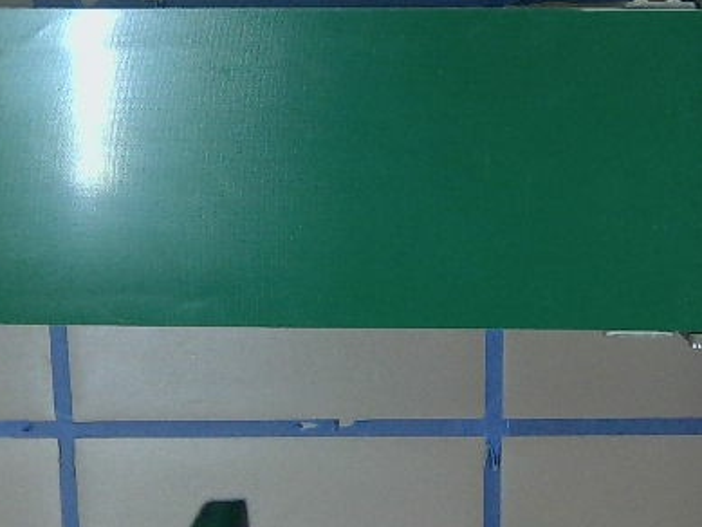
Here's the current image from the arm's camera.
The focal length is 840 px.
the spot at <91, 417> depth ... 0.506 m
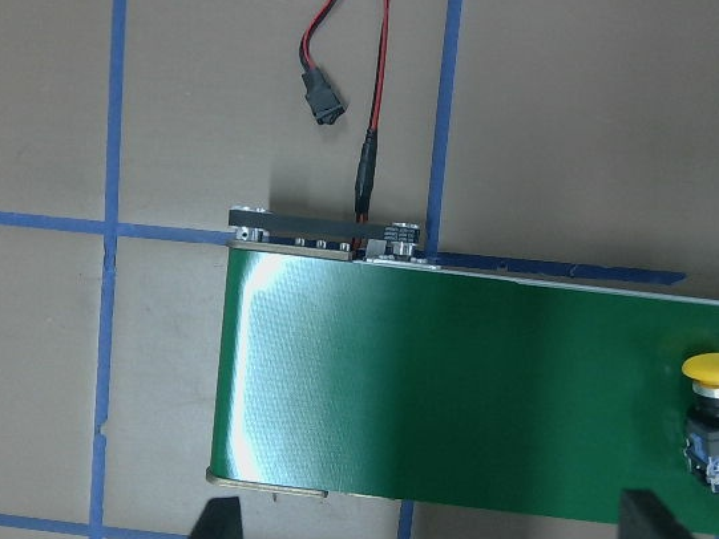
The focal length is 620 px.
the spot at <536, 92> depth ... 0.439 m
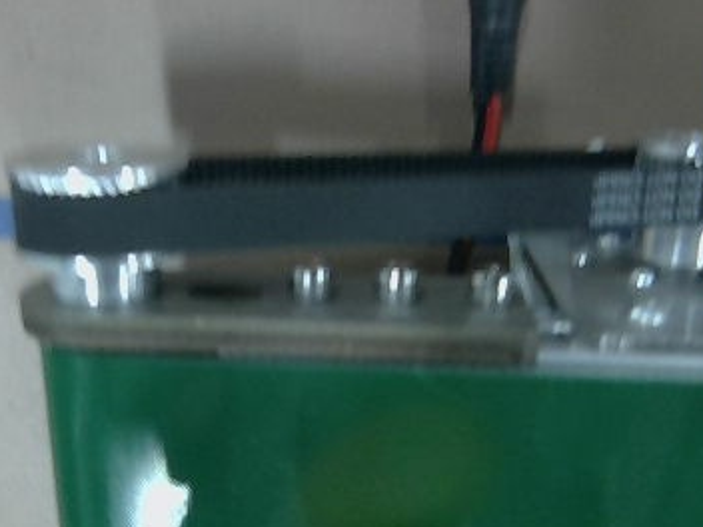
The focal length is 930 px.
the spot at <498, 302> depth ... 0.146 m
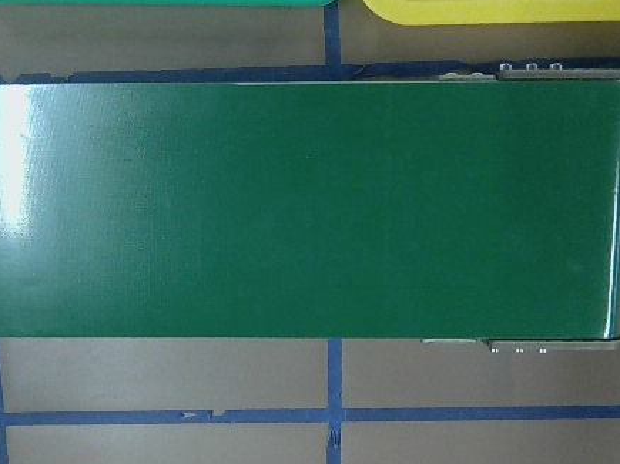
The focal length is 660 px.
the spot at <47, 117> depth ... 0.383 m
